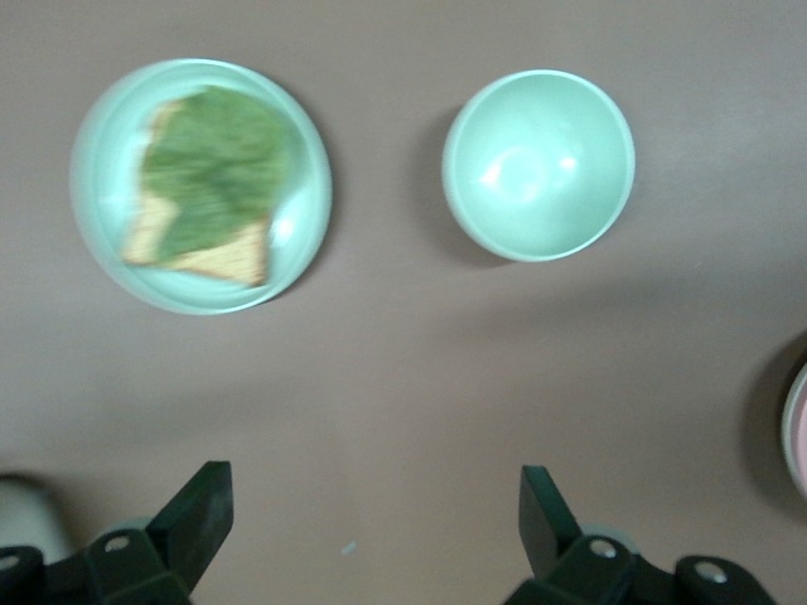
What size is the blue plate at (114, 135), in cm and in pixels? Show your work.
Real span: about 22.1 cm
Edges: (72, 187), (330, 187)
Span in the image = 330 - 72 = 258 px
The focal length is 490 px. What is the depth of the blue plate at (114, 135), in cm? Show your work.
Depth = focal length * real span / span in the image = 490 * 22.1 / 258 = 42.0 cm
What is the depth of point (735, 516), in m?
0.45
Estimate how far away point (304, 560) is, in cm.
45.8
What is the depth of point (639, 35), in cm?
38.5
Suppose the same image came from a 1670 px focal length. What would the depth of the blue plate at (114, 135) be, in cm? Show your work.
Depth = focal length * real span / span in the image = 1670 * 22.1 / 258 = 143.1 cm
